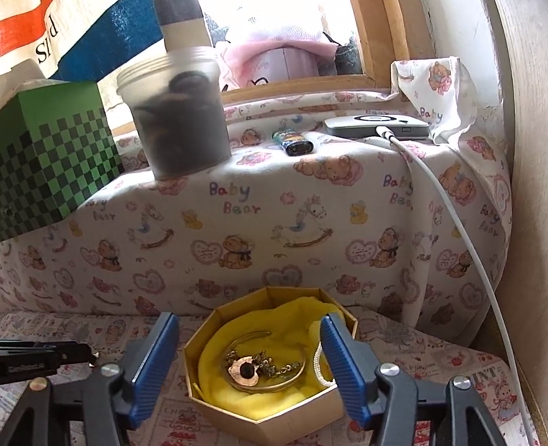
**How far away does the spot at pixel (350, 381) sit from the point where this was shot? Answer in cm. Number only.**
7.4

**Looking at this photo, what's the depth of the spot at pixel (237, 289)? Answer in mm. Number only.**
240

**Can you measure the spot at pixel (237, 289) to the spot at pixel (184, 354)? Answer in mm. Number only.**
86

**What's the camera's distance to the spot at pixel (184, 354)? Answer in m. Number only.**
0.166

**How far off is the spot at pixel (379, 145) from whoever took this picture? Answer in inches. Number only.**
7.6

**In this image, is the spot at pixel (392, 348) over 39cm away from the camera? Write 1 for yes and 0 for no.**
0

